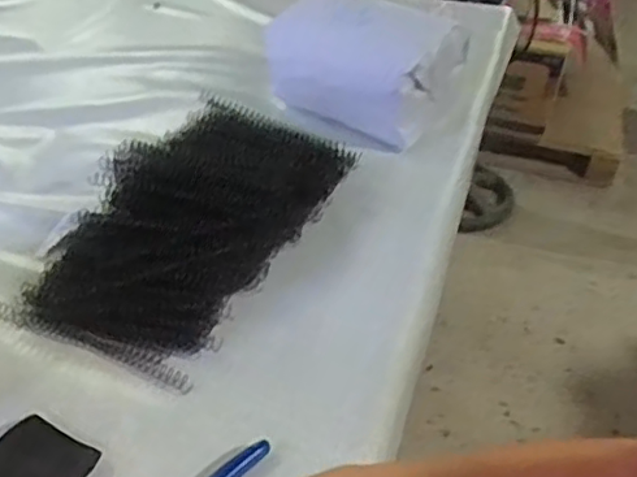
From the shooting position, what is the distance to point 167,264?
562 millimetres

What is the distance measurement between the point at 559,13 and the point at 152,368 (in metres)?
2.20

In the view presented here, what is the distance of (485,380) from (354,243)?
3.440ft

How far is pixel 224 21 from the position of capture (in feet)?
3.46

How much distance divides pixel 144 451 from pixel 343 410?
0.14m

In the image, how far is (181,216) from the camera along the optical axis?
1.914 ft

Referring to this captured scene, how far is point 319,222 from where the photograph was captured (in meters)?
0.67

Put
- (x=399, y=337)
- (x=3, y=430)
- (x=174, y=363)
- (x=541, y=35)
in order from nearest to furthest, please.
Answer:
(x=3, y=430)
(x=174, y=363)
(x=399, y=337)
(x=541, y=35)

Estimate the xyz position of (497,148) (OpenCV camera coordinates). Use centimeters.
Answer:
(54.3, -27.3, 233.8)

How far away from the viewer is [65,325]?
0.54 metres

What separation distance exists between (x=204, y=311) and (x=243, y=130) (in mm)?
219

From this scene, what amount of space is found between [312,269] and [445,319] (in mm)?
1146

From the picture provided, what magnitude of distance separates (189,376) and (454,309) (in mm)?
1294

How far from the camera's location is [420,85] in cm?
74.3

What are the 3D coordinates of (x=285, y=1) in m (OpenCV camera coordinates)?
(-0.051, -0.352, 1.117)

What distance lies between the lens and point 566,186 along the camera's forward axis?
227.6cm

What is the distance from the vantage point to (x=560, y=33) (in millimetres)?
2175

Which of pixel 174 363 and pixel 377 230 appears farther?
pixel 377 230

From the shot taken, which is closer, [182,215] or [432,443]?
[182,215]

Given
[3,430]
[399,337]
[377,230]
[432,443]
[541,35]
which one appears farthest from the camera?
[541,35]

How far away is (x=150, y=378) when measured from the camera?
509mm

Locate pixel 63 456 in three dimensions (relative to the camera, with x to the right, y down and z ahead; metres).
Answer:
(-0.160, 0.137, 0.445)

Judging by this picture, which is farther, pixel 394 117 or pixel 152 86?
pixel 152 86
